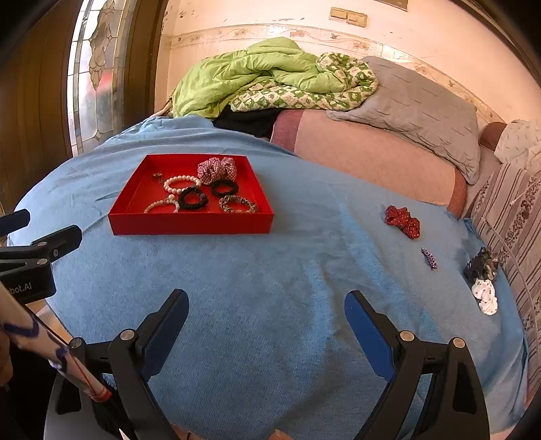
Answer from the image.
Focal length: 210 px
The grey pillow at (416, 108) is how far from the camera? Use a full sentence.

The estimated depth of the grey pillow at (416, 108) from the camera is 49.7 cm.

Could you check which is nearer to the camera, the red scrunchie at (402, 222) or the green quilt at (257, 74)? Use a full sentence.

Between the red scrunchie at (402, 222) and the green quilt at (257, 74), the one more in the foreground is the red scrunchie.

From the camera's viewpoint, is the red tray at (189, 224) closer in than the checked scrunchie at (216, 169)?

yes

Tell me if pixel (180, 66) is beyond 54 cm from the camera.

yes

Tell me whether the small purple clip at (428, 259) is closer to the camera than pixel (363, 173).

yes

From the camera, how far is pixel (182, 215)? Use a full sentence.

The camera is separated from pixel (182, 215) by 25.2 cm.

